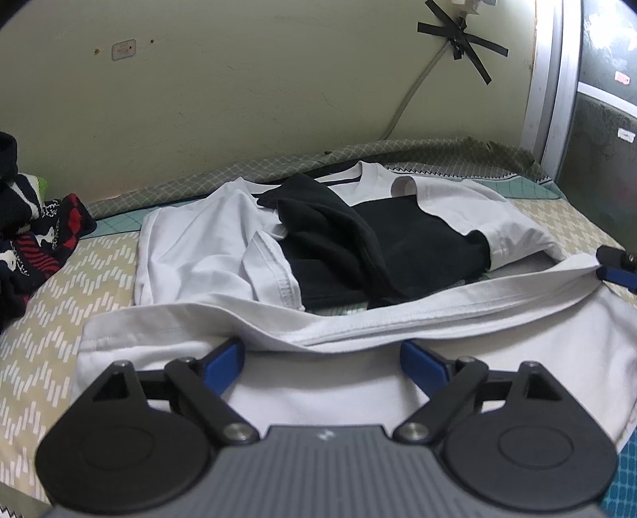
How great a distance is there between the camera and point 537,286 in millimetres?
162

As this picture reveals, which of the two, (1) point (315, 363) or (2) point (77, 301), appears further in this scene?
(2) point (77, 301)

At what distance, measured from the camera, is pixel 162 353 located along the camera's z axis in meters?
0.118

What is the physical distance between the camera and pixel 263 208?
0.262m

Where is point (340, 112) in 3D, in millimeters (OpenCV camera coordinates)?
(22, -226, 377)

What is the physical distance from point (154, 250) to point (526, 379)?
0.254 m

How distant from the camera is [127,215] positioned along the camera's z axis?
0.966 feet

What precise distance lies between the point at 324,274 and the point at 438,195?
0.592ft

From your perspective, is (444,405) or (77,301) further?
(77,301)

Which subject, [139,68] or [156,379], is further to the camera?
[139,68]

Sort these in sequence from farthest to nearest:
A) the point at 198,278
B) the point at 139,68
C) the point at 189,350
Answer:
the point at 139,68 → the point at 198,278 → the point at 189,350

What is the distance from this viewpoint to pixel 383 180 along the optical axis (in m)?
0.348

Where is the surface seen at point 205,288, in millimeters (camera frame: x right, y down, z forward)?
(-71, 9, 166)

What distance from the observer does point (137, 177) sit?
0.327 m

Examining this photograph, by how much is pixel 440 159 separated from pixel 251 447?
483 millimetres

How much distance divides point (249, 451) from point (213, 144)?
14.97 inches

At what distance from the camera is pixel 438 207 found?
282mm

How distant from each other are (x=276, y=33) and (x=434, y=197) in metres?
0.283

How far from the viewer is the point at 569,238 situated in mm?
293

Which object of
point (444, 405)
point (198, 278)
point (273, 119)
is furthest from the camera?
point (273, 119)

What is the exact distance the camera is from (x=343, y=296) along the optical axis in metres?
0.186

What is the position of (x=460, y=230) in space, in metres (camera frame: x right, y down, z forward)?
(0.119, -0.037, 0.240)

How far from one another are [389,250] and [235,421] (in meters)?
0.172
